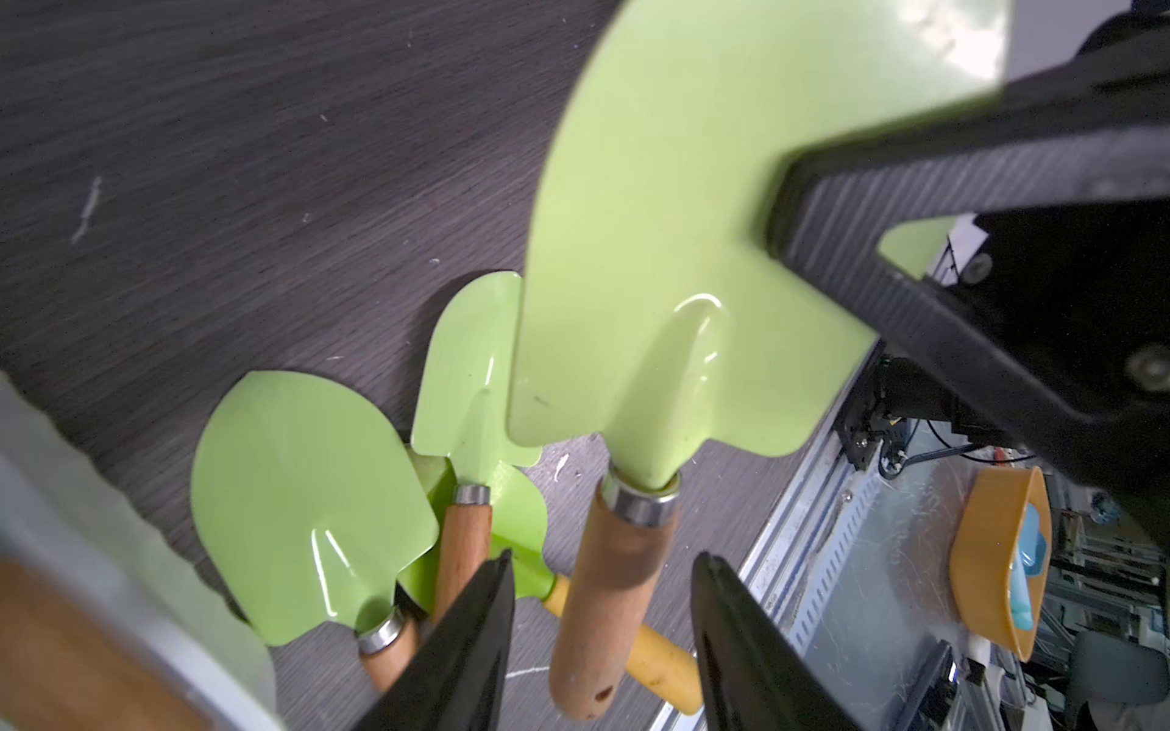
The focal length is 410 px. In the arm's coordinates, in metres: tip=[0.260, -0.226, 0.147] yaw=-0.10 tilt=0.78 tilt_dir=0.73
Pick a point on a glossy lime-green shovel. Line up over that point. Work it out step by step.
Glossy lime-green shovel: at (314, 519)
Spot straight below the gripper: (595, 583)
Error right in the picture ≈ -0.056 m
Error up in the picture ≈ -0.007 m, after correcting for the viewing angle (in raw pixels, the point is above the landing spot)
Picture right, in the arm's axes = (cos(yaw), sin(yaw)) = (cos(-0.10), sin(-0.10)) = (0.995, -0.100)
Picture up, in the arm's axes = (-sin(yaw), cos(yaw)) = (0.100, 0.995)
Move = error right × picture right + error up × picture up = -0.056 × (0.995, -0.100) + (-0.007) × (0.100, 0.995) = (-0.056, -0.001) m
Target = tip + move = (0.260, -0.226) + (-0.056, -0.001) = (0.204, -0.227) m
Length of the move = √((-0.056)² + (-0.001)²) = 0.056 m
Lined up before the move (within 0.02 m)? 0.056 ≥ 0.02, so no
